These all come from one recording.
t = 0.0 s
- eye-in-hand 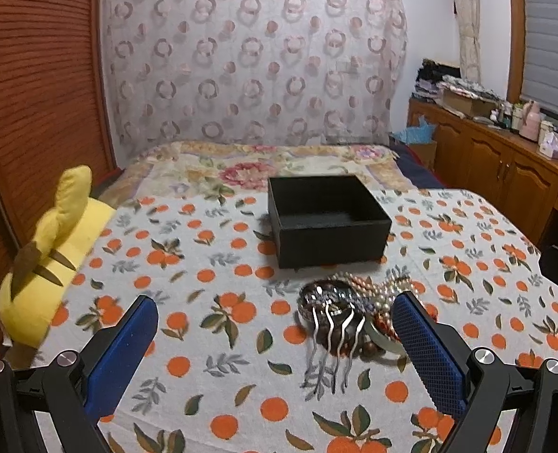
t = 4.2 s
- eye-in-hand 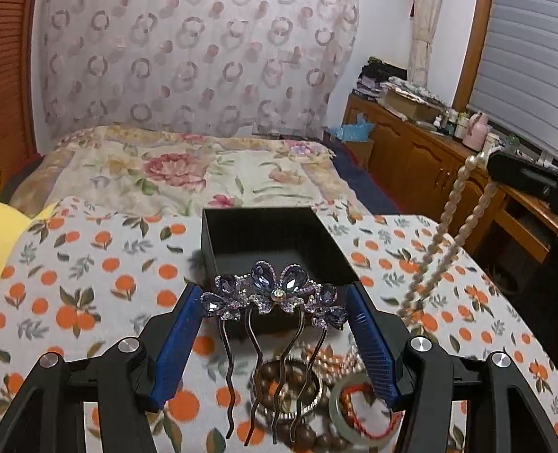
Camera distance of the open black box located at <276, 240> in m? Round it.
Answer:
around 0.4 m
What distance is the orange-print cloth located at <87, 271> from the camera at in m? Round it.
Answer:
around 0.3 m
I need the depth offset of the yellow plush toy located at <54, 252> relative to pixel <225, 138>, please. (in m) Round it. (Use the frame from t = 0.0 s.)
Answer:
around -1.7 m
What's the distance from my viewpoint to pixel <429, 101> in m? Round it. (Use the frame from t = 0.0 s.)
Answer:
around 1.9 m
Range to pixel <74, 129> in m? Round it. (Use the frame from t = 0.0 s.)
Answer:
around 0.9 m
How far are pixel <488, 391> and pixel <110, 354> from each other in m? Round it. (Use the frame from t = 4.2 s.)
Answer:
around 0.1 m
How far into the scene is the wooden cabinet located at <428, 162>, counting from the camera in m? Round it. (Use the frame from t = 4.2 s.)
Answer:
around 1.5 m
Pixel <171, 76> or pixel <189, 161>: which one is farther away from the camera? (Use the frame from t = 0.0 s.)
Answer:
pixel <171, 76>
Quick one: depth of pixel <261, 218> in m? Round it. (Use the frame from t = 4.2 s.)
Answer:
around 0.3 m
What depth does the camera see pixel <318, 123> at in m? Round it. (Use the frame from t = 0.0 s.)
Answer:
around 2.2 m
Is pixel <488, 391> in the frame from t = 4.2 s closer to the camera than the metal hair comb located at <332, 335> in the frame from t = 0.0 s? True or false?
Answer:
true
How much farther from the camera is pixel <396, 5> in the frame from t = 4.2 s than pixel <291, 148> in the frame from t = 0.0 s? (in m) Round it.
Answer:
0.3 m
